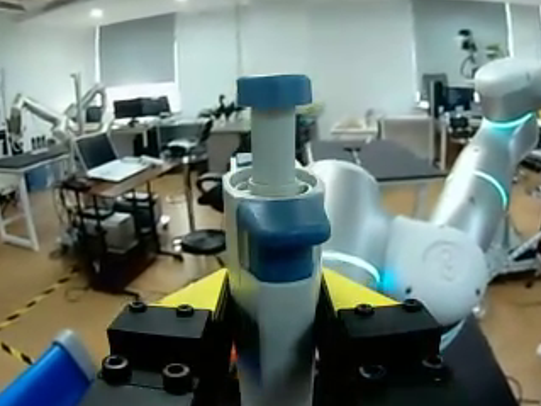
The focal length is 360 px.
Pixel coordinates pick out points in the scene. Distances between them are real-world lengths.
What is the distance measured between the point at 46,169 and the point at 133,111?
5.960 ft

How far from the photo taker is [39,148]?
10.066 feet

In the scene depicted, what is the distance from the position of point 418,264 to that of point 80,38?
6751 millimetres

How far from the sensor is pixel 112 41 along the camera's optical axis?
5.27 meters

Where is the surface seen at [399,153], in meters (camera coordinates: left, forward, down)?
(-0.877, 2.325, -0.314)

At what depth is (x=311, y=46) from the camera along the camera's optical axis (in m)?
4.86

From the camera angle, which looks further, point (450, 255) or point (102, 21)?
point (102, 21)

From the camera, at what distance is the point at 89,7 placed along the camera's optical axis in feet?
12.93

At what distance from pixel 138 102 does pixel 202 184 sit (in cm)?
350.3

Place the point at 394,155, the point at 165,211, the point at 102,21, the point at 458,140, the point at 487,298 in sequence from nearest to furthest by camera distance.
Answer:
the point at 487,298 → the point at 394,155 → the point at 165,211 → the point at 458,140 → the point at 102,21

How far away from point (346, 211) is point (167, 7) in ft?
17.66

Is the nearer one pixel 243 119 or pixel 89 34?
pixel 243 119

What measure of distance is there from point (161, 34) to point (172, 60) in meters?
0.47

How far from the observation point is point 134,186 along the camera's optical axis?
2.02 meters

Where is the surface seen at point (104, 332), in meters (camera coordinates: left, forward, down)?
(0.905, 1.768, 0.752)

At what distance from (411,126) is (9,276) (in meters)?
5.07

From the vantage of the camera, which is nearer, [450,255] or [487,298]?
[450,255]

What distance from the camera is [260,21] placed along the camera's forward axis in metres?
4.83

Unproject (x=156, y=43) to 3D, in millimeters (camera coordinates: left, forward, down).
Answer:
(1849, 5157, -2502)

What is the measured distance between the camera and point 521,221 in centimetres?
274.8

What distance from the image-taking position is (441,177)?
176.7 centimetres

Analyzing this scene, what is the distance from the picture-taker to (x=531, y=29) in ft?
13.66

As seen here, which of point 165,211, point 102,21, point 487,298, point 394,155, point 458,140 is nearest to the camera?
point 487,298
